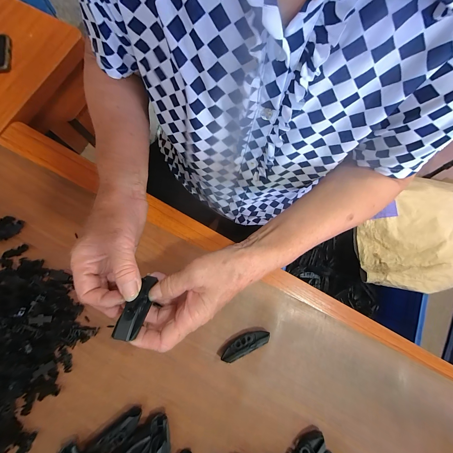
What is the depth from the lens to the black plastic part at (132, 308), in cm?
21.8
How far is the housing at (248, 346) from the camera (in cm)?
30.7
